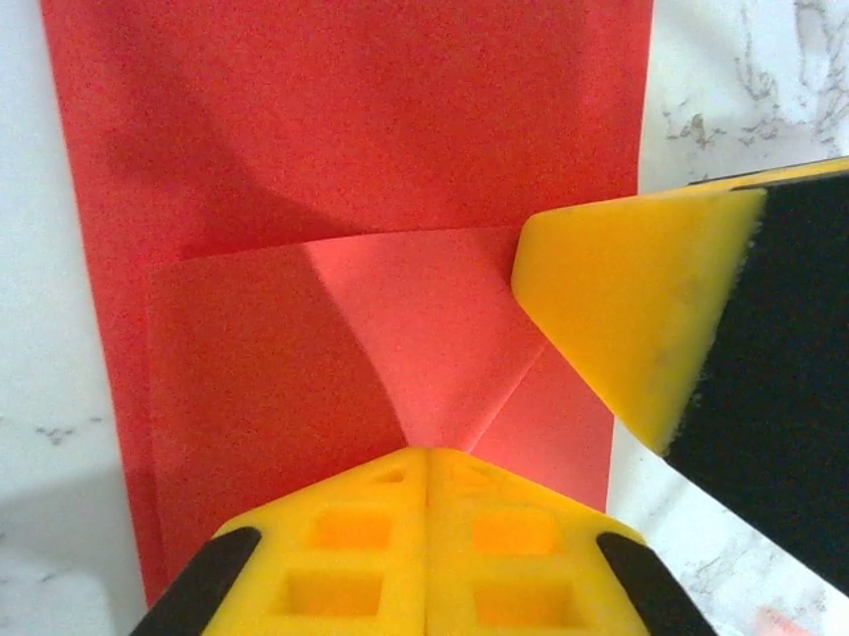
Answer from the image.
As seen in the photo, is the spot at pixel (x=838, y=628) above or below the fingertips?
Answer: Below.
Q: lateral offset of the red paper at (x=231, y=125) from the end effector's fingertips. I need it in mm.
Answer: Left by 25 mm.
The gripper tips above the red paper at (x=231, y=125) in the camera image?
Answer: No.
